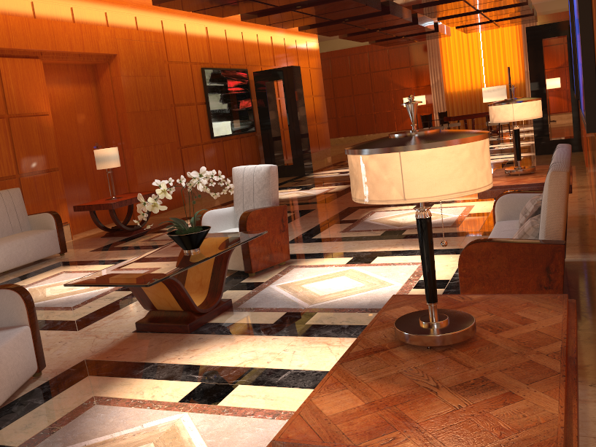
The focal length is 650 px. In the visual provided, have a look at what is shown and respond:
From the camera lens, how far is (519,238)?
11.7 ft

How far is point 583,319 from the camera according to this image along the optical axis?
3.86 m

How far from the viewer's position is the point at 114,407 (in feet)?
11.3

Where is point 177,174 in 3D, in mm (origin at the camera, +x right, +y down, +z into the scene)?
(-2207, -897, 11785)

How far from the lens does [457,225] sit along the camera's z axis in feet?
23.0

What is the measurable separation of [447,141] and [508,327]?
724 mm

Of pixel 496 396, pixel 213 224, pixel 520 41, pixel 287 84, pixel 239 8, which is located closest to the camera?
pixel 496 396

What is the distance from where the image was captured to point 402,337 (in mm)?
2136

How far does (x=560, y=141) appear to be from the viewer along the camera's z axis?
41.3ft

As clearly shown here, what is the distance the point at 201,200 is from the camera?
12.4 metres

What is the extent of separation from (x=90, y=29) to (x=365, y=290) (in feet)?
22.9

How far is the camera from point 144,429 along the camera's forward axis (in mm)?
3139

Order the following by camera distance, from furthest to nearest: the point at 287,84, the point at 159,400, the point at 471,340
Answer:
the point at 287,84
the point at 159,400
the point at 471,340

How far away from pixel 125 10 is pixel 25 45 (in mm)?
2713

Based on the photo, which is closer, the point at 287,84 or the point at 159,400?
the point at 159,400

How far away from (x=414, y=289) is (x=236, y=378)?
177 cm

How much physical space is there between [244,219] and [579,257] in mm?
2803

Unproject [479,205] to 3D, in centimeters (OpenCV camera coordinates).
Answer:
(225, -22, 804)

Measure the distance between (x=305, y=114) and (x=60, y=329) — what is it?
10.7m

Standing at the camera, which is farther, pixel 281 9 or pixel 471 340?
pixel 281 9

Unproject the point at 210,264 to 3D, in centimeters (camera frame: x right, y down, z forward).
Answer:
(-68, 32, 502)

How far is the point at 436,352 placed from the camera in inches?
81.2

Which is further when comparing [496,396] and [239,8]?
[239,8]
